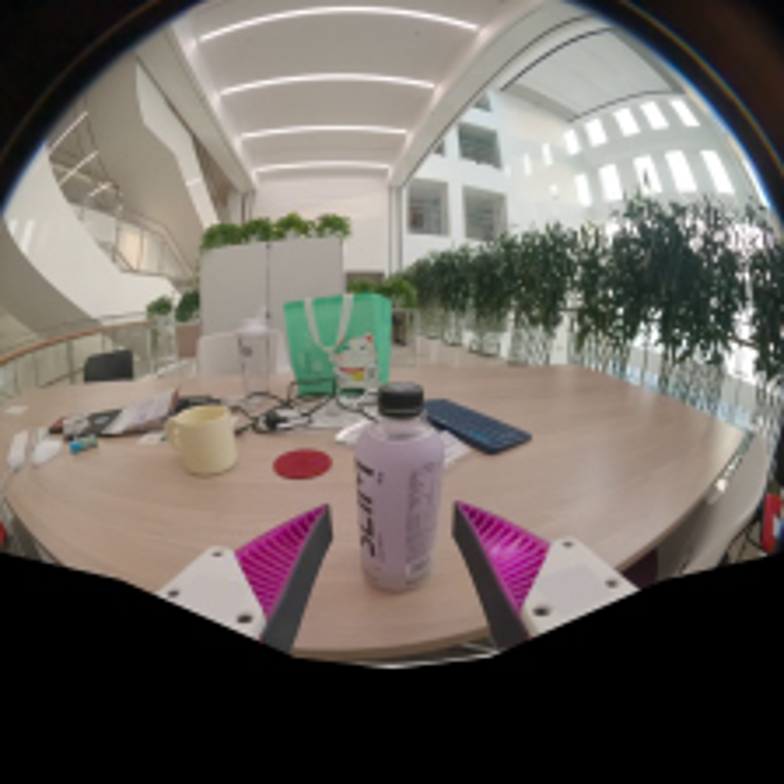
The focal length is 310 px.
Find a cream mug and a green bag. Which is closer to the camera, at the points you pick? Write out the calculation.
Cream mug: pixel (201, 435), depth ≈ 36.5 cm
Green bag: pixel (344, 341), depth ≈ 75.9 cm
Compare the depths: 36.5 < 75.9
Answer: cream mug
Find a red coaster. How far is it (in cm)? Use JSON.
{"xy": [302, 463], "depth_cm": 43.8}
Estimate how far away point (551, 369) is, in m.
1.233
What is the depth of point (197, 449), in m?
0.366
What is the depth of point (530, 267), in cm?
271.5
